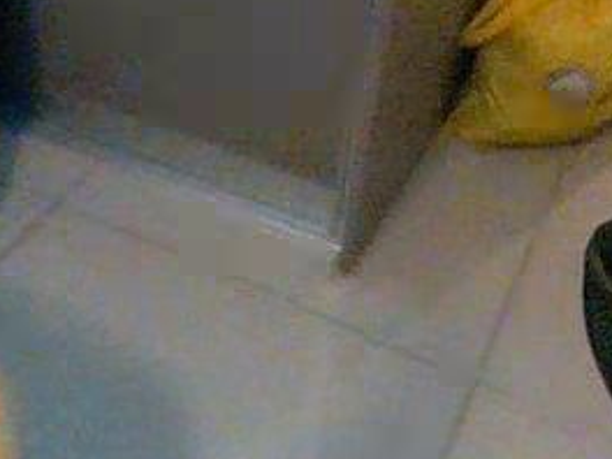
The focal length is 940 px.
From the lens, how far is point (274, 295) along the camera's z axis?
1.037 m

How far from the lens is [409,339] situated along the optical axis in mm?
1008

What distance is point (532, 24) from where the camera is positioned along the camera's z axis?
112.5cm

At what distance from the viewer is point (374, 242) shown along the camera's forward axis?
1112 mm

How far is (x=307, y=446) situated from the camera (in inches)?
35.77

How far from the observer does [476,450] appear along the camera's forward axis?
92.1cm

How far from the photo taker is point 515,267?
43.22 inches

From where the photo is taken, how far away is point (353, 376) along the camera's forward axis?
0.968 meters

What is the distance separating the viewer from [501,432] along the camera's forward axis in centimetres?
93.7
